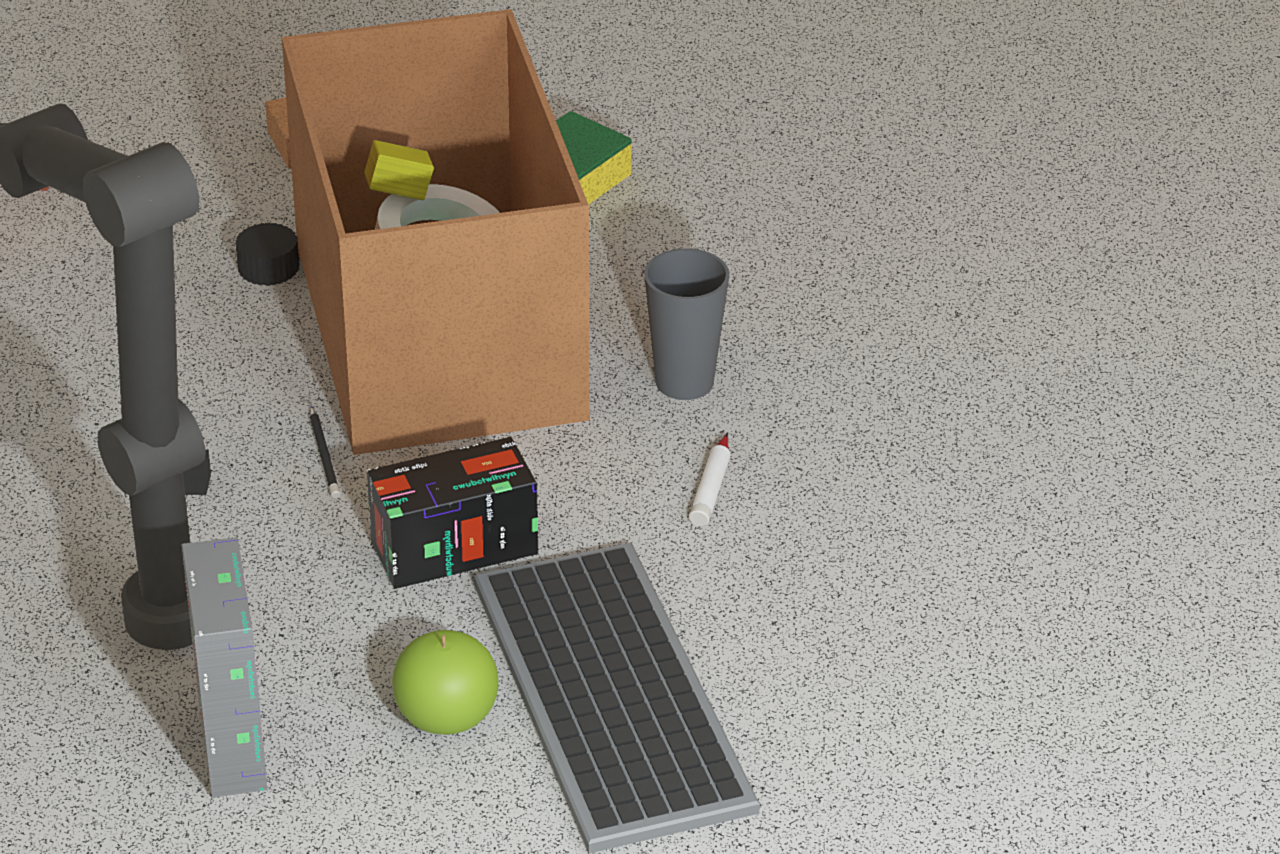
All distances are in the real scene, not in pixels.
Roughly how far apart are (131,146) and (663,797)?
0.98 m

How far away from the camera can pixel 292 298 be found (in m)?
2.81

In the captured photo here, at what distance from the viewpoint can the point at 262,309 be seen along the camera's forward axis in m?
2.80

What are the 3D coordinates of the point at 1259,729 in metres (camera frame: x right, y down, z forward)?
(0.464, 0.227, 2.409)

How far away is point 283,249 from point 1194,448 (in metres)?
0.81

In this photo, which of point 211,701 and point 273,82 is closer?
point 211,701

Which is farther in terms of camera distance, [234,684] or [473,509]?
[473,509]

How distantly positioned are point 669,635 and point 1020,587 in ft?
0.94

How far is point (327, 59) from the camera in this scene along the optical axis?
2754mm

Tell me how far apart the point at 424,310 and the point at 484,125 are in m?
0.32

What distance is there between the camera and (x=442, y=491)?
249.9cm

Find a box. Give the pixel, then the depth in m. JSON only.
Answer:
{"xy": [225, 666], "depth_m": 2.267}

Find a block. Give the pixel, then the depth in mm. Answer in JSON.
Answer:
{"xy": [398, 170], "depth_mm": 2711}

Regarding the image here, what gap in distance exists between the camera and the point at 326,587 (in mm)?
2524

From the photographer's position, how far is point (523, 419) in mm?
2669

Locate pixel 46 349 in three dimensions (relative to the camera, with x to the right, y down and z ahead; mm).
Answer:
(-509, -66, 2757)

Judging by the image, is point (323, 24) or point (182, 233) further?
point (323, 24)

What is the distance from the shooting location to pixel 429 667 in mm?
2355

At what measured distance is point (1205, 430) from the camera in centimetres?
268.3
